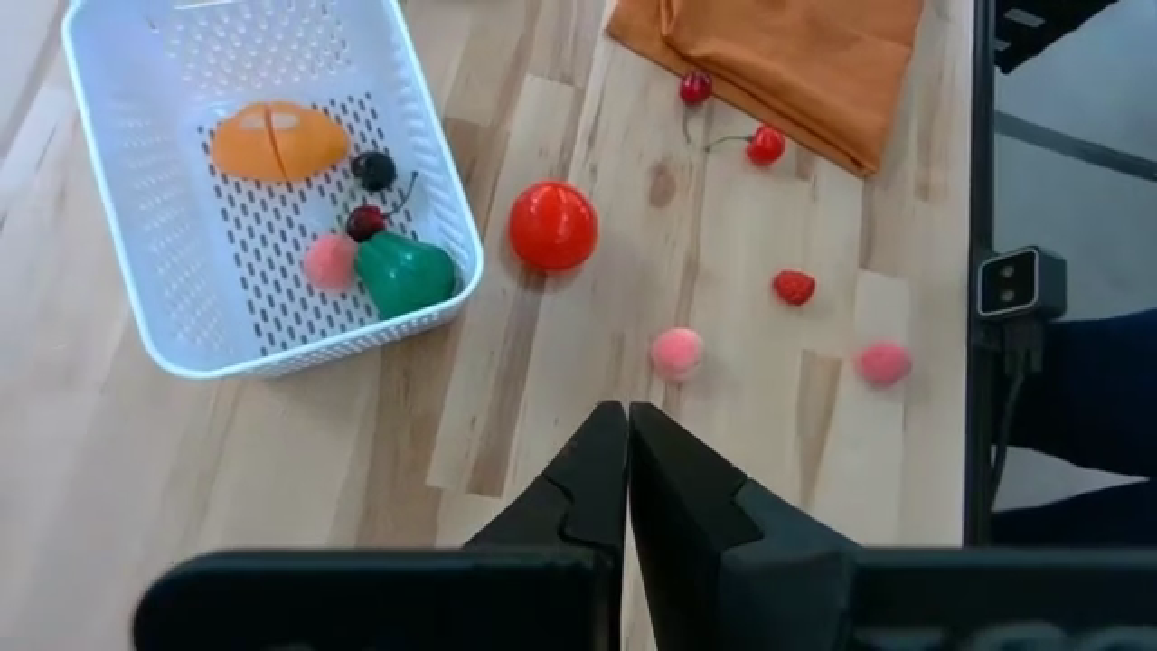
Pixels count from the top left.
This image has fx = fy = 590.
In reality, the pink ball at (328, 257) is 0.026 m wide.
